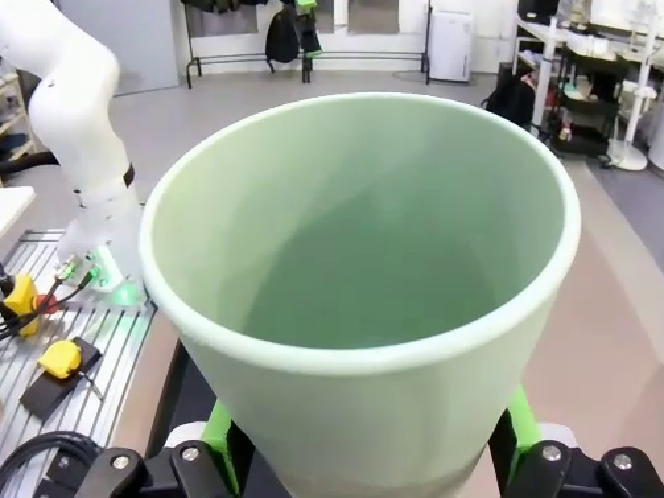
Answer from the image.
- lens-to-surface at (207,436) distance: 10 cm.
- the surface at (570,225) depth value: 7 cm.
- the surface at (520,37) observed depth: 301 cm.
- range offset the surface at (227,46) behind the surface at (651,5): 181 cm.
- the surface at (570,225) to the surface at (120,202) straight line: 77 cm.
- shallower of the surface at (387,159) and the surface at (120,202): The surface at (387,159).
